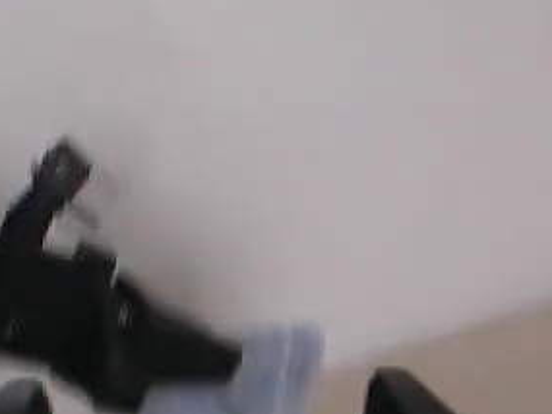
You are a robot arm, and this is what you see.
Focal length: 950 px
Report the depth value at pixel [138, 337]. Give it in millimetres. Somewhere near 531 mm.
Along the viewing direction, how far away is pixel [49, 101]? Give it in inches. Close to 31.6 in.
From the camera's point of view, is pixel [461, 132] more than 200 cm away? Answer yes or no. No.
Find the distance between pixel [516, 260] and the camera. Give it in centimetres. Close to 98.5 cm.
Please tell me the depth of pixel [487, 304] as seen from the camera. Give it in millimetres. Roughly 992 mm from the viewpoint.
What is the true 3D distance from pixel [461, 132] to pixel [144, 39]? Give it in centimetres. My estimate is 31.8 cm.
